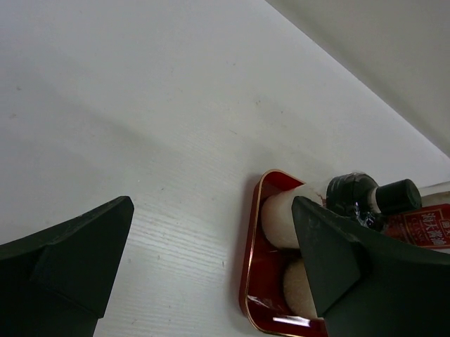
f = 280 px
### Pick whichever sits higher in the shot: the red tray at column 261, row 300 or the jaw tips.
The jaw tips

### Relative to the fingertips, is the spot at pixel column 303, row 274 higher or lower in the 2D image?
Lower

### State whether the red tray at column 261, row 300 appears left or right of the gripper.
Right

